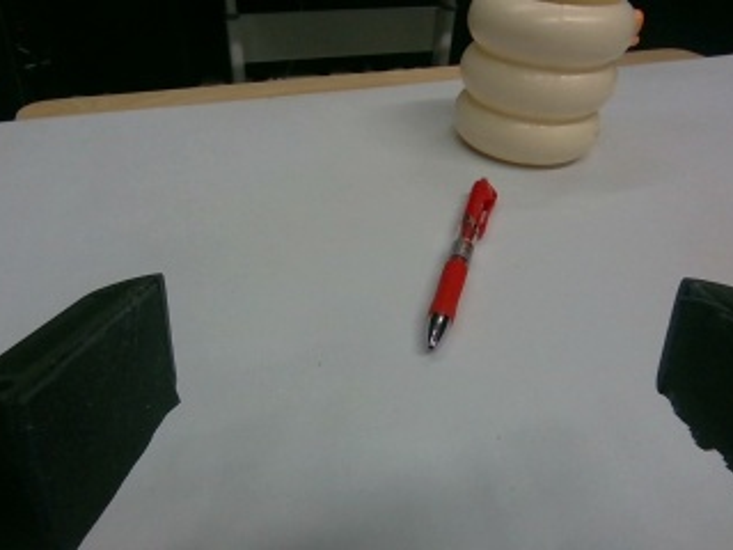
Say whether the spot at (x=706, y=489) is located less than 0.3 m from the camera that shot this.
Yep

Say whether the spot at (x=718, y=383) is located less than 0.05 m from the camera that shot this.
Nope

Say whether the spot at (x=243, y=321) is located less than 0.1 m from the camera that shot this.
Nope

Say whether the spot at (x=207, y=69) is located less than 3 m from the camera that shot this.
Yep

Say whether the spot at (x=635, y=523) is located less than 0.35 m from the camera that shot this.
Yep

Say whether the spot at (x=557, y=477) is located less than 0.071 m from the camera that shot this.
Nope

